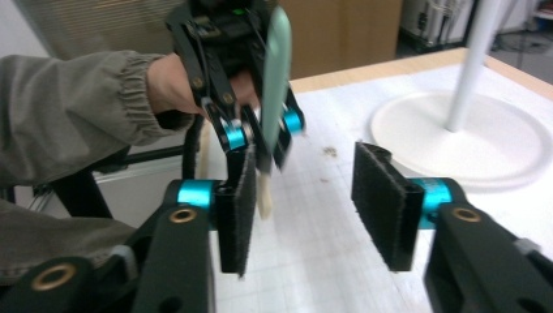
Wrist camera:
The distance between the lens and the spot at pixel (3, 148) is 29.5 centimetres.
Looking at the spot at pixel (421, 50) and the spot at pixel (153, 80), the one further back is the spot at pixel (421, 50).
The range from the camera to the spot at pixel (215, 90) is 17.6 centimetres.
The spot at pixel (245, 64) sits 21.8 centimetres from the camera.
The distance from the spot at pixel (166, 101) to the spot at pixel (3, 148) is 18.4 centimetres.
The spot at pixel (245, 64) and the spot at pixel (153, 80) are 11.0 centimetres apart.
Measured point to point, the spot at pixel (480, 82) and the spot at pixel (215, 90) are 48.4 centimetres apart.
